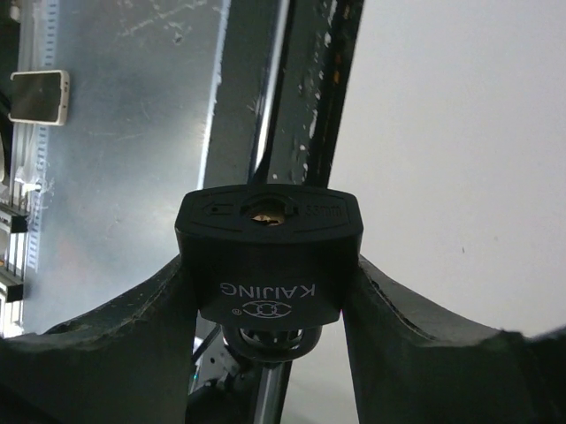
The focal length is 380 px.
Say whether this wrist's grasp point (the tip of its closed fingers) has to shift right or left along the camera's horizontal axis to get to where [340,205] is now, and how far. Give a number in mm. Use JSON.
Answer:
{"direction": "right", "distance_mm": 23}

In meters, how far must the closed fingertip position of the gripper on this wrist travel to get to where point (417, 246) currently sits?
0.183

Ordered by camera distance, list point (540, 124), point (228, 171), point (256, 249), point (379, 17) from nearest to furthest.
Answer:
1. point (256, 249)
2. point (540, 124)
3. point (379, 17)
4. point (228, 171)

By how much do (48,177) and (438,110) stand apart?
0.569 m

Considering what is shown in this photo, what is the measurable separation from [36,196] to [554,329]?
2.258 ft

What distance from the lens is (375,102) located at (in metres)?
0.312

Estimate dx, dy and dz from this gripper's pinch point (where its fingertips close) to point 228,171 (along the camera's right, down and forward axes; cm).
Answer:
(-5.0, -5.9, 23.8)

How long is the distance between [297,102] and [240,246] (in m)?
0.263

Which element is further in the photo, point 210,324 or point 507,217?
point 210,324

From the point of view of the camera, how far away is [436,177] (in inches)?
11.36

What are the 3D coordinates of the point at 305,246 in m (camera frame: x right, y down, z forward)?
(0.006, 0.010, 0.108)

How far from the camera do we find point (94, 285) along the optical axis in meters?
0.525

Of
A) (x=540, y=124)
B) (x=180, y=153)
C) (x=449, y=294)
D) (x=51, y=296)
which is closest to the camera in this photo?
(x=540, y=124)

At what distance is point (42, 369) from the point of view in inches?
1.82

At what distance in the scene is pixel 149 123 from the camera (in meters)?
0.452

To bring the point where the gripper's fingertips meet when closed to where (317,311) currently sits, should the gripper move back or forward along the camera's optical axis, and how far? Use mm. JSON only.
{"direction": "back", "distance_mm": 23}

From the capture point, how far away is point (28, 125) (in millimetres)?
620

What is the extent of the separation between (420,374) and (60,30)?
0.675 metres

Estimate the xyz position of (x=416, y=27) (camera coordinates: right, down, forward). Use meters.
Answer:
(0.103, -0.141, 0.293)

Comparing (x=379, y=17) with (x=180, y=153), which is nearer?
(x=379, y=17)

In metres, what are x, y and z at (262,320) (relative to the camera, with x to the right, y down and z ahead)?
(-0.007, 0.036, 0.127)

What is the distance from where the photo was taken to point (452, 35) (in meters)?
0.280

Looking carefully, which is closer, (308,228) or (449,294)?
(308,228)

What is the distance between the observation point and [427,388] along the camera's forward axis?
6.4cm

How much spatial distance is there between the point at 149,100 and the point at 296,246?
0.406 meters

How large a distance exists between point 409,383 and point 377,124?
26.6 centimetres

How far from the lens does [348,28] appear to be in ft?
1.069
